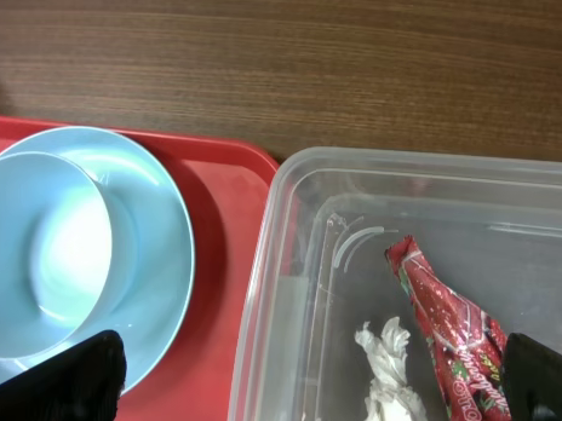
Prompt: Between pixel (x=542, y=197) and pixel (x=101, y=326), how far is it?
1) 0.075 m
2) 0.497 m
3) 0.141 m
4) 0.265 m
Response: 4

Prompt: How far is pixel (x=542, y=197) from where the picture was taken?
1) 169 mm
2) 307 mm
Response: 1

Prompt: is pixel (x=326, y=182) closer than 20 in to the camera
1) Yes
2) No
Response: 1

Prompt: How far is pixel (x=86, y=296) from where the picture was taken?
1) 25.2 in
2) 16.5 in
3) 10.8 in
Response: 3

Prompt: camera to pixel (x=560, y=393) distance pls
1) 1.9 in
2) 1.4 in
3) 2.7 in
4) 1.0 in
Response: 3

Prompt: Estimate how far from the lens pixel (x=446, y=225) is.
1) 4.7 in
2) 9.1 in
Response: 2

